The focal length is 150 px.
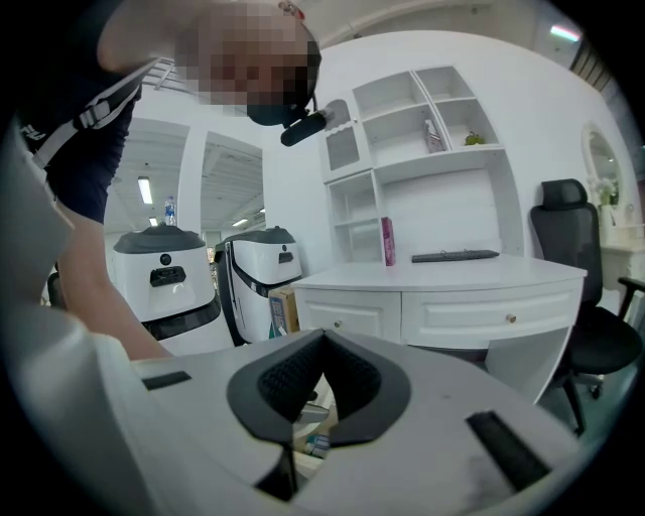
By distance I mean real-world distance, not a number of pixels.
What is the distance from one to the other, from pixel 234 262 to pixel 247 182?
3100mm

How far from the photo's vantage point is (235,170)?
268.0cm

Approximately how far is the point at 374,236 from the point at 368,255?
0.145m

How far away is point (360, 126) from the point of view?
2.399ft

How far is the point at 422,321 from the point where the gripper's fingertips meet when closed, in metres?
0.395

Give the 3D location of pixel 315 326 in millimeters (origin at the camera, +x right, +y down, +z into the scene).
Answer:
(-28, 286, 545)

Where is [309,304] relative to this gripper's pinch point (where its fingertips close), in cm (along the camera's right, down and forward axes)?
(-4.3, 14.9, 44.5)

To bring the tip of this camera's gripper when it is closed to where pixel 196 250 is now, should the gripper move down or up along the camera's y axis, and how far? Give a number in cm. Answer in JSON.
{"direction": "up", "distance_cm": 5.8}

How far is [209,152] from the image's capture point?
5.671 ft

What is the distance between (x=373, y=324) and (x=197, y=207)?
1840 mm

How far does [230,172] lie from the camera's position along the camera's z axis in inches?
106.72

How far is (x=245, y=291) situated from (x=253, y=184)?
133.57 inches

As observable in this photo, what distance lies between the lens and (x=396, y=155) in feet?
2.927

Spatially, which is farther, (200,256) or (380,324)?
(200,256)

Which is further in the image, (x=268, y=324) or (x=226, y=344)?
(x=268, y=324)

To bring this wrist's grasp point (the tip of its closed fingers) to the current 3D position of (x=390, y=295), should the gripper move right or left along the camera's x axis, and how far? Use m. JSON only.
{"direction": "right", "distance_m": 0.195}

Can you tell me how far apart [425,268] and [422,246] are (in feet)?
1.386

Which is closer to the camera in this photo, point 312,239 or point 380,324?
point 380,324

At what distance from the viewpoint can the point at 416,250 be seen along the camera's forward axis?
0.909 metres

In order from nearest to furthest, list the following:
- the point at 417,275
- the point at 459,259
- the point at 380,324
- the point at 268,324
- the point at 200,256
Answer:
the point at 380,324, the point at 417,275, the point at 459,259, the point at 200,256, the point at 268,324

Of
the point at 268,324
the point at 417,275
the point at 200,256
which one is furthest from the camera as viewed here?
the point at 268,324

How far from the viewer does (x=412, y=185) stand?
2.901 ft

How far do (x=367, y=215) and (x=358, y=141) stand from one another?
51.5cm

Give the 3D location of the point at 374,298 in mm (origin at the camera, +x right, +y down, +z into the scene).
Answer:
(149, 138, 417)

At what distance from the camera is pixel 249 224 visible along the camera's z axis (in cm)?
593.7

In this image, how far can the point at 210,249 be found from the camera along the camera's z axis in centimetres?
588.0

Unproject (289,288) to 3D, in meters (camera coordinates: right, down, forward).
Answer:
(-0.191, 0.214, 0.842)
